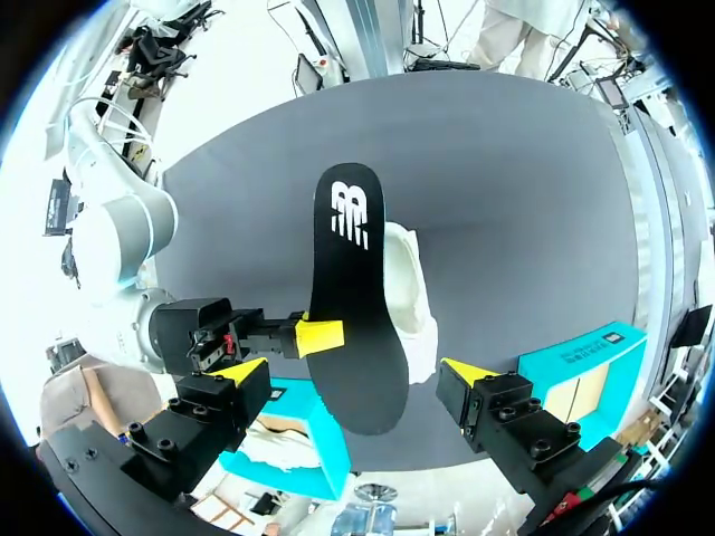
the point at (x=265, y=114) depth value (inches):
18.0
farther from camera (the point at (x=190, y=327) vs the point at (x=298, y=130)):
point at (x=298, y=130)
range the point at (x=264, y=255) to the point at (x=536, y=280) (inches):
22.7
